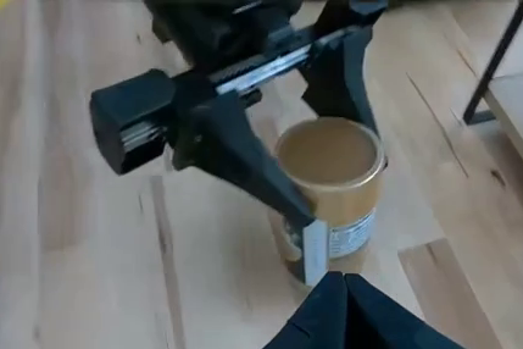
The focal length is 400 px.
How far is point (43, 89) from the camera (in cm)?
37.7
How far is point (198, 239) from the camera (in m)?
0.31
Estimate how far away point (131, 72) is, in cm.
38.9
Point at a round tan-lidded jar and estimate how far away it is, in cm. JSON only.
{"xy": [329, 183], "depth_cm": 19.9}
